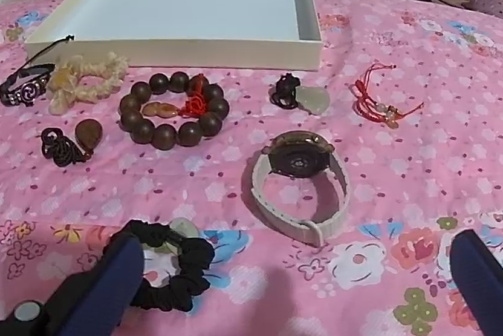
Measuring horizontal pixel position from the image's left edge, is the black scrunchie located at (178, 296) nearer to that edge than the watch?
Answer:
yes
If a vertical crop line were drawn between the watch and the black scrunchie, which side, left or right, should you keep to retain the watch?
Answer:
right
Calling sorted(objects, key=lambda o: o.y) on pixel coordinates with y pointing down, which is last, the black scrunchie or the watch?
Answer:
the black scrunchie
